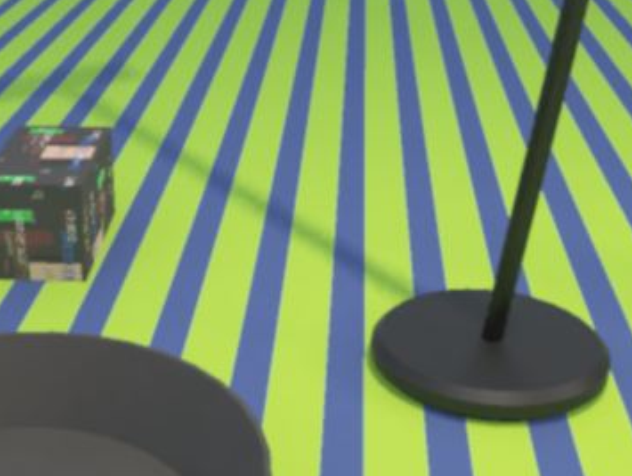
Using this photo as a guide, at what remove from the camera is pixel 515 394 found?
24.25 inches

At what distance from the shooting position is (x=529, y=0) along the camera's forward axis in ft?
5.081

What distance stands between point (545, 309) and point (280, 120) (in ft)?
1.436

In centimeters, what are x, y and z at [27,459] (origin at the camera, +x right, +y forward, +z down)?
(-14.1, 57.0, 10.8)

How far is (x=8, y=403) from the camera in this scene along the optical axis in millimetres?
595

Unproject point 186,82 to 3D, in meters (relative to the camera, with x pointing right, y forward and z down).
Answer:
(-0.132, 1.191, -0.158)

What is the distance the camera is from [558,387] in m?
0.622

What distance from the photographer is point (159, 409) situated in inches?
22.84

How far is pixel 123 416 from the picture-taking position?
58.9 centimetres

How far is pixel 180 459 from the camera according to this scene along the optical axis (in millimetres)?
565

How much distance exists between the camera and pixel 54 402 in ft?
1.959
